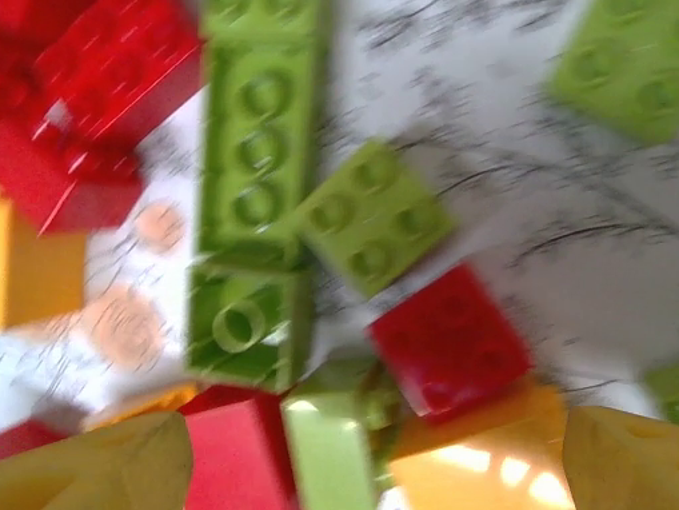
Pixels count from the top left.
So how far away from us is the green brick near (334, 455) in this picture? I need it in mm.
around 132 mm

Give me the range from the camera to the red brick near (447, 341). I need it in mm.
around 133 mm

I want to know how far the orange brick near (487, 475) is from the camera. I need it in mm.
around 123 mm

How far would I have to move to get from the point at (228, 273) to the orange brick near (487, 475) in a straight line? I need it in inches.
around 3.3 in

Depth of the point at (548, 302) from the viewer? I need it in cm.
around 14.2 cm

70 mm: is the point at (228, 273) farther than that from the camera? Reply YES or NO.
YES

